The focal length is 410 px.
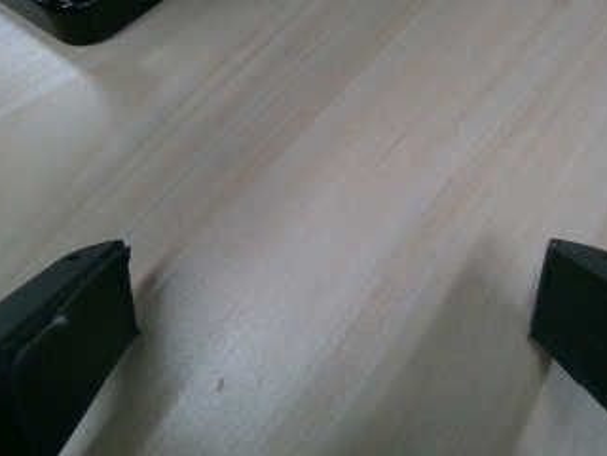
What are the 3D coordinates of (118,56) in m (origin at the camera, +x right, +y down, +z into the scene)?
(-0.062, -0.057, 0.135)

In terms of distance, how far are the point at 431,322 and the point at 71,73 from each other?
13.3 cm

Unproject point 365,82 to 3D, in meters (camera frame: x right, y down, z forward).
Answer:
(0.020, -0.047, 0.132)

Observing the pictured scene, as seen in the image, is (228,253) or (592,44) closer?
(228,253)

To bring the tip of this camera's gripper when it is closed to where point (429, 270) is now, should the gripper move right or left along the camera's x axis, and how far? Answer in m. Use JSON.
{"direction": "right", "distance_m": 0.025}

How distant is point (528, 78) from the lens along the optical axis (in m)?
0.135

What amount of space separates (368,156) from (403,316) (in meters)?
0.047

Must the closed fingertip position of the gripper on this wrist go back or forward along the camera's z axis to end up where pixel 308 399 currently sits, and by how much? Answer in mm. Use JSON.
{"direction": "back", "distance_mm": 23}

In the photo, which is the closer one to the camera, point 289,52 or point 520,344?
point 520,344

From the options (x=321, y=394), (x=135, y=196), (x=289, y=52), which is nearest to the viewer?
(x=321, y=394)

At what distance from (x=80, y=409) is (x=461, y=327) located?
8.1 cm

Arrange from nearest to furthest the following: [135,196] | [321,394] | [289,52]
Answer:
1. [321,394]
2. [135,196]
3. [289,52]

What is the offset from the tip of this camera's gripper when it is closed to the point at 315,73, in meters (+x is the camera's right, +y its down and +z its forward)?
(-0.003, -0.058, 0.020)

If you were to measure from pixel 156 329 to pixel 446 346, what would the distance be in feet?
0.224

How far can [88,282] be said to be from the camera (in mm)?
71

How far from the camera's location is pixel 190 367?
93 millimetres

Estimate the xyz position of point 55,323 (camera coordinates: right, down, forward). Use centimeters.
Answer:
(-3.8, 1.5, 6.2)

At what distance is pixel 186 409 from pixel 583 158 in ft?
0.415

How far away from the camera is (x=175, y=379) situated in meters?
0.092

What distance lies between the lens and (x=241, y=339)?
96 mm

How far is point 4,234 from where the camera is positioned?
10.6cm

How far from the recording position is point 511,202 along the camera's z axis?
0.374ft

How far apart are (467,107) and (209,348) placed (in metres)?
0.103

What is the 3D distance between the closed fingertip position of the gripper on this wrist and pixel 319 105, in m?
0.047

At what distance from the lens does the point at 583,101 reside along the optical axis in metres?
0.131

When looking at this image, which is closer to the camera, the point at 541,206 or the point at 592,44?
the point at 541,206

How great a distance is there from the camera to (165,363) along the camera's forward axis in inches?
3.67
